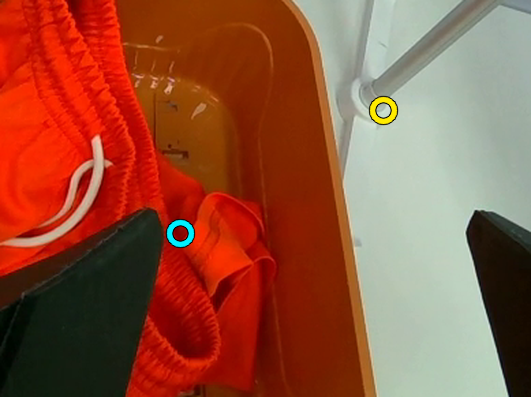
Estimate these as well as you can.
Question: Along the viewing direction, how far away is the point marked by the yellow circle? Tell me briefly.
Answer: The depth of the point marked by the yellow circle is 22.7 inches.

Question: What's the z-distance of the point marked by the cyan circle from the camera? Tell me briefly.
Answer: The point marked by the cyan circle sits 14.9 inches from the camera.

